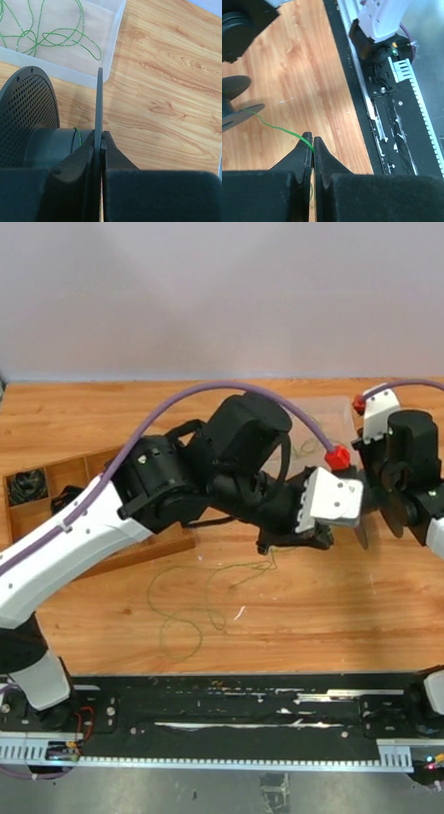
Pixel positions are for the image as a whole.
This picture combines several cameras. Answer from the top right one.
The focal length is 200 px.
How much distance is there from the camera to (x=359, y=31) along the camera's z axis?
383 millimetres

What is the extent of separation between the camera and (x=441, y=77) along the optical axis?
0.504 meters

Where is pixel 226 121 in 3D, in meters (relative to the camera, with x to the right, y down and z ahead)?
(-0.180, 0.018, 0.320)

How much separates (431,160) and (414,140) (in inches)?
2.18

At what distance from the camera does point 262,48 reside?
55.6cm

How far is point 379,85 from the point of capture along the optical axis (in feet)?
1.653

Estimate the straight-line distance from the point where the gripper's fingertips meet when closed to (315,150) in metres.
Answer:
0.041

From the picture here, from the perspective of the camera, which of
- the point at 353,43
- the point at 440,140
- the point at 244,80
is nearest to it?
the point at 244,80

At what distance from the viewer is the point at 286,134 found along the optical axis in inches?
20.03

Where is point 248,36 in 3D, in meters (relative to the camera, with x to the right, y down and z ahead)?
(-0.077, -0.067, 0.174)

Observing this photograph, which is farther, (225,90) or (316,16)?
(316,16)

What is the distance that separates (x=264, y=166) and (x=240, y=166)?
68mm

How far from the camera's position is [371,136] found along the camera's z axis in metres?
0.495

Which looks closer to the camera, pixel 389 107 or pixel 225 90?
pixel 225 90

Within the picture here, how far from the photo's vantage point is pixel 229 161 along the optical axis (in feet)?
1.642

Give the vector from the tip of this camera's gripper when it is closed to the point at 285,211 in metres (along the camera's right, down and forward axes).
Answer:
(0.007, -0.002, -0.113)

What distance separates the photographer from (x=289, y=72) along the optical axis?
53.6cm

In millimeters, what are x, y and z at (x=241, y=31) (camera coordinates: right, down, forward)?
(-79, -68, 164)

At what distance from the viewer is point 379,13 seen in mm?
321

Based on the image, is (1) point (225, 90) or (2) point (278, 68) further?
(2) point (278, 68)

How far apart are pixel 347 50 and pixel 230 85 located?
0.318 m

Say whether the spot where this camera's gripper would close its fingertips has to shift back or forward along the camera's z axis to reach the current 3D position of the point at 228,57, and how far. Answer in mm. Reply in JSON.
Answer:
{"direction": "forward", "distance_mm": 36}

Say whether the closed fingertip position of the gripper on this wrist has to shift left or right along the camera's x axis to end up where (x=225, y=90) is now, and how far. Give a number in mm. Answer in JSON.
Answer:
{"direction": "left", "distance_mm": 170}

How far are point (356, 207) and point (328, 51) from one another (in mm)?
538

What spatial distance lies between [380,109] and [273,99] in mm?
277

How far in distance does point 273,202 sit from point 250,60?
58.9 cm

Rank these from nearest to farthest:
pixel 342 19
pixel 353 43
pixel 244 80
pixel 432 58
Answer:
pixel 244 80 → pixel 353 43 → pixel 432 58 → pixel 342 19
